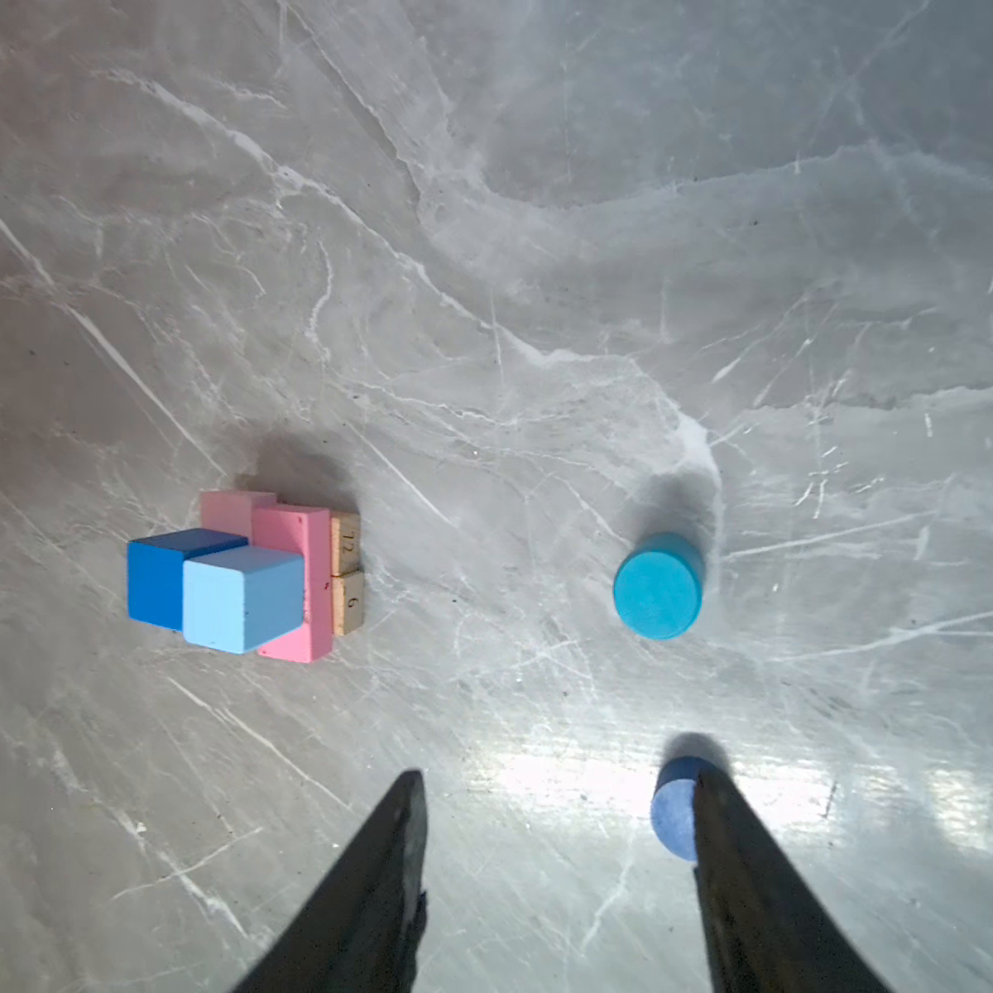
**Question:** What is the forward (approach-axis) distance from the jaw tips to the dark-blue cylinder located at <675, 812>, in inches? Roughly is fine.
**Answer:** Measured along the approach axis, the fingertips are short of the dark-blue cylinder located at <675, 812> by 3 inches.

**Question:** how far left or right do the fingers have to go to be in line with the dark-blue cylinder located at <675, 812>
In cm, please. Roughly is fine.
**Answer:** In the left-right direction, the dark-blue cylinder located at <675, 812> is displaced from the claw by 4 centimetres to the right.

